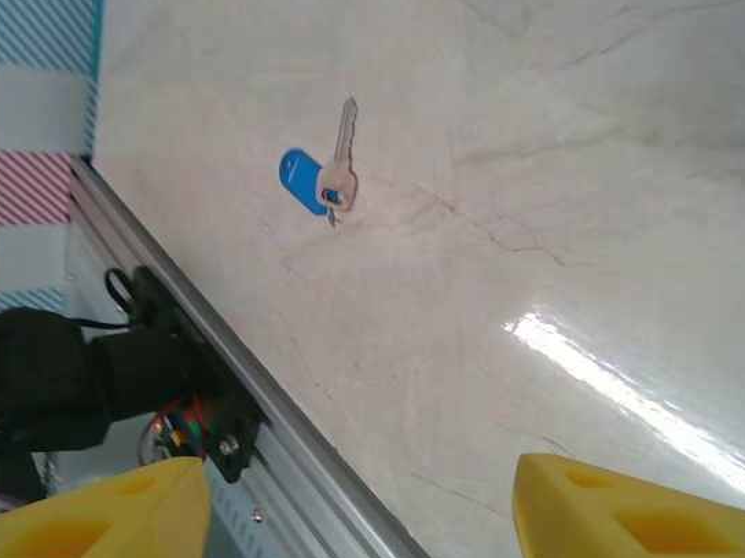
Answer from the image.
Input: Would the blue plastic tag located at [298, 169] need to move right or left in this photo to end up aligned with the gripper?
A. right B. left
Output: A.
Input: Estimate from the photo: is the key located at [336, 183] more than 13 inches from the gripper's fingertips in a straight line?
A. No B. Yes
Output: A.
